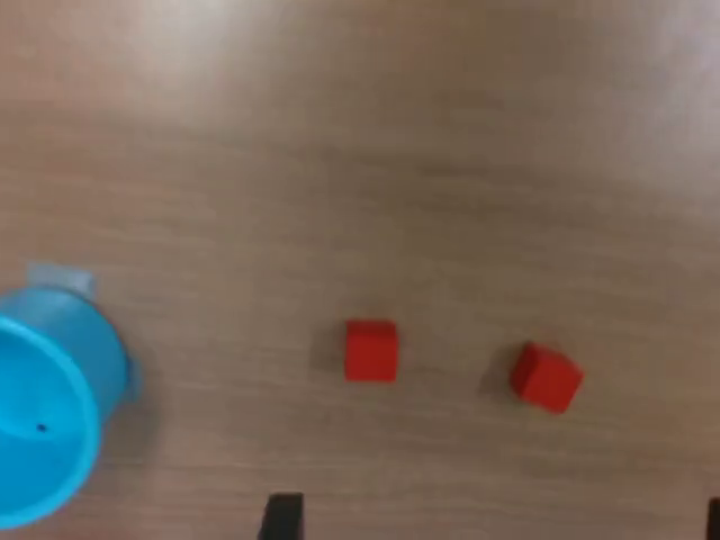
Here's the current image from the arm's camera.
Checking: how far is the point at x=620, y=433 from my camera right now? [cm] Leave out the unit. 38.8
Between the point at x=601, y=396 and the point at x=438, y=101, how far is it? [cm] Leave out the unit. 18.5
What's the depth of the point at x=172, y=371 in this frame? [cm] Leave out the unit. 36.7
Estimate how far from the lens the point at x=705, y=407 is. [cm] Leave out the unit. 38.7
Estimate the distance between the camera and the point at x=214, y=426. [cm] Leave out the unit. 37.5
Please give distance of the point at x=38, y=118 from the point at x=705, y=407. [cm] Leave out the unit. 38.3
Range to the point at x=601, y=396? [cm] Leave out the unit. 38.3
In this picture, how far from the camera is the point at x=38, y=118? [cm] Leave out the unit. 33.8
